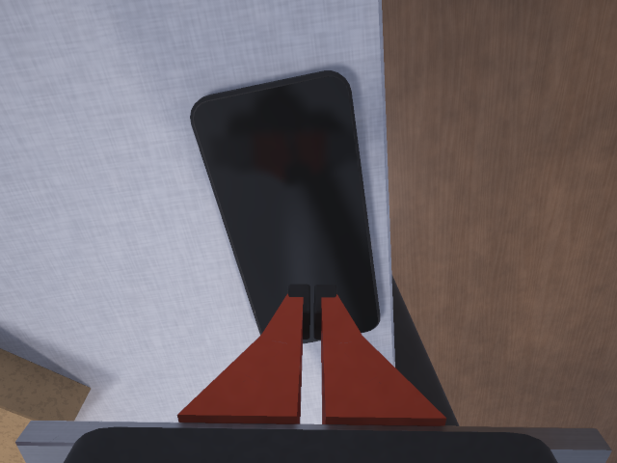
In the real scene, the phone located at column 291, row 191 and the spot at pixel column 525, row 9 are separated by 93.3 cm, point to point.
In the real scene, the spot at pixel column 115, row 177 and the spot at pixel column 402, row 122 are separated by 85.2 cm, point to point.
In the real scene, the spot at pixel column 86, row 256 and the spot at pixel column 269, row 77 are separated by 14.0 cm, point to point.
